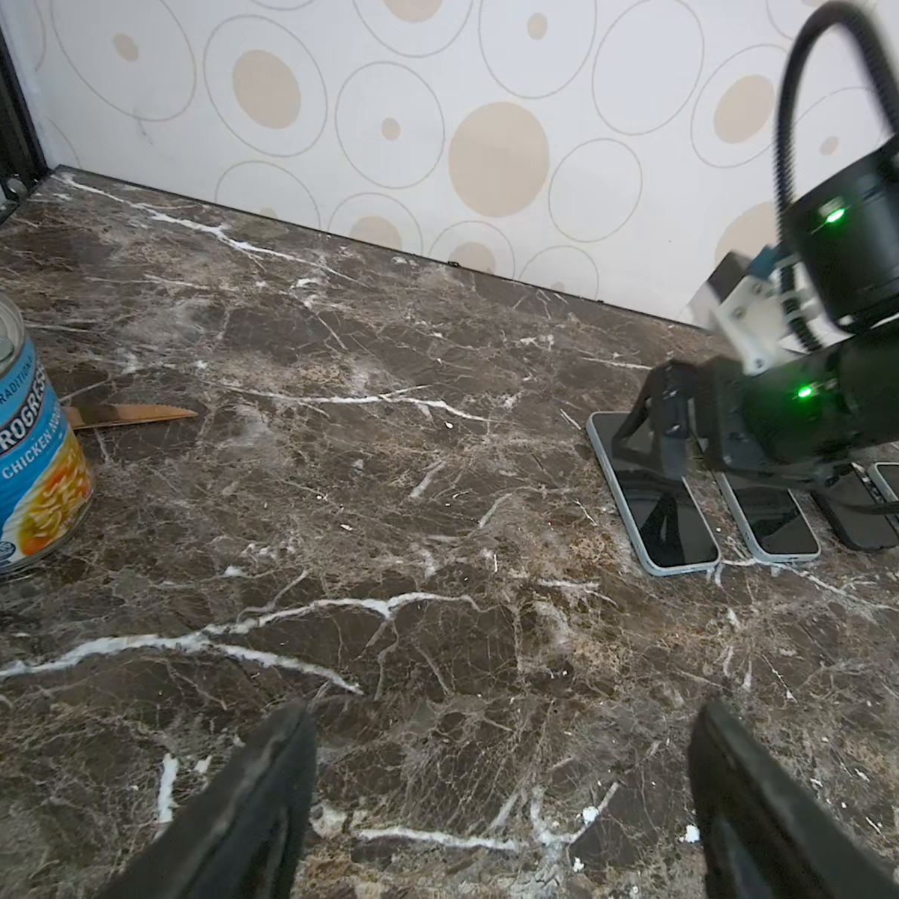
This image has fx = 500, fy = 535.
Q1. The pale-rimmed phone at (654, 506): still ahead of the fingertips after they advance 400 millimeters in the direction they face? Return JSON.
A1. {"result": false}

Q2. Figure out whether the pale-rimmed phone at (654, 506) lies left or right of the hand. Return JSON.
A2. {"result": "right"}

